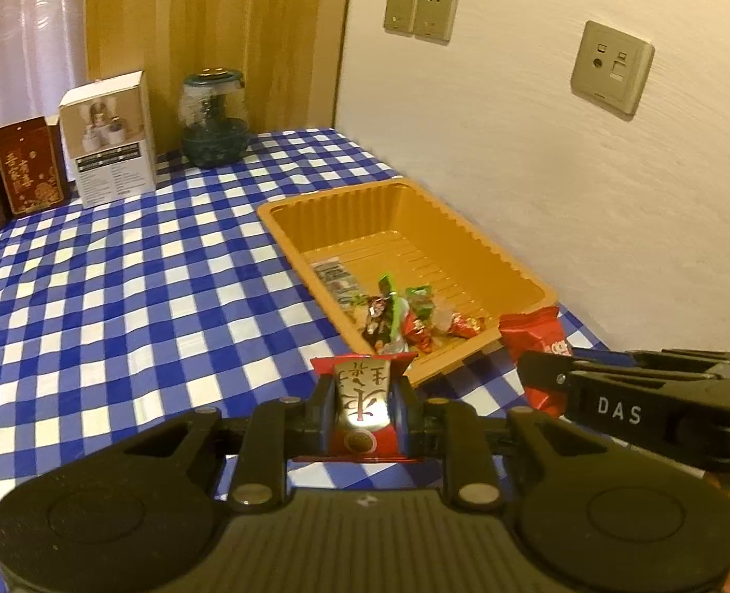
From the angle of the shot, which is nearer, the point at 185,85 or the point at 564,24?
the point at 564,24

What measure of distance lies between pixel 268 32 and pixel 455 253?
1.831ft

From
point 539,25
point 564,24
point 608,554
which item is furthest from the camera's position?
point 539,25

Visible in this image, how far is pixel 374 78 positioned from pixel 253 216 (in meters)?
0.37

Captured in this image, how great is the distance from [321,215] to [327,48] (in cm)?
47.2

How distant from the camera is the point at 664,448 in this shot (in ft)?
0.28

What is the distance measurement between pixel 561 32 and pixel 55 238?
0.73 metres

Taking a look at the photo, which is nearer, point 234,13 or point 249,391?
point 249,391

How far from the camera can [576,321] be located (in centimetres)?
43.0

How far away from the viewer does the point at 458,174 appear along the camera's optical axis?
1.820 ft

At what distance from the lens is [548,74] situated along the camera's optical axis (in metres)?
0.37

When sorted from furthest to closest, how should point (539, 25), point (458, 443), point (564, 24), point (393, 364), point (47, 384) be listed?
1. point (539, 25)
2. point (564, 24)
3. point (47, 384)
4. point (393, 364)
5. point (458, 443)

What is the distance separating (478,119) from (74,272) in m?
0.58

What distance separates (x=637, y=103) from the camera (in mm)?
287

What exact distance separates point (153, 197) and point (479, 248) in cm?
48.8

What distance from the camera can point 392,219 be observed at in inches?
20.50

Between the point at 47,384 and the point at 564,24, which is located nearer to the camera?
the point at 47,384

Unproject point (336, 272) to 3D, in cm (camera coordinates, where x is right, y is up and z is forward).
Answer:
(-3.0, 2.5, 41.4)

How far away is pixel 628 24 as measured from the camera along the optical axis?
25.3 centimetres

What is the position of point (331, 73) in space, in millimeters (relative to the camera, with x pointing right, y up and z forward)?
(-71, 474, 729)

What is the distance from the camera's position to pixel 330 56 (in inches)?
27.54

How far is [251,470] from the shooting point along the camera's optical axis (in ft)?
0.22

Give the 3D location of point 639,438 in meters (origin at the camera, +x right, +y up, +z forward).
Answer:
(0.091, -0.048, 0.099)
